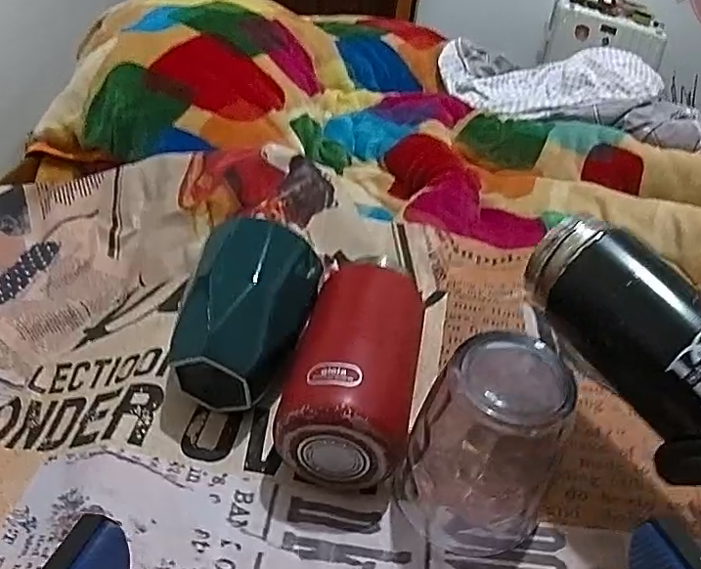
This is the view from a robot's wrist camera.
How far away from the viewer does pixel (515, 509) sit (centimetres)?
Approximately 22.5cm.

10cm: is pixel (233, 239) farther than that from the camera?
Yes.

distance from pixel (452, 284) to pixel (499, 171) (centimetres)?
Approximately 28.6cm.

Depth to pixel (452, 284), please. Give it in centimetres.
Approximately 53.9cm.

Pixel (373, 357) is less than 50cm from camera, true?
Yes.

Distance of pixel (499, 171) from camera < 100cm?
Yes.

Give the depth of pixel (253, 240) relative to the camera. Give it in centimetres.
Approximately 30.9cm.

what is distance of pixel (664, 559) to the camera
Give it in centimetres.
Approximately 8.7cm.

